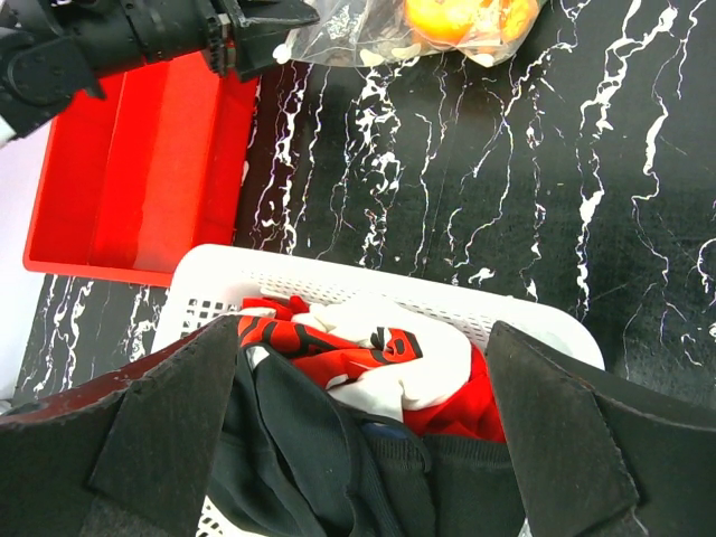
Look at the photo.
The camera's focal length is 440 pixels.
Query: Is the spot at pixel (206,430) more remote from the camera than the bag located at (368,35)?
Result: No.
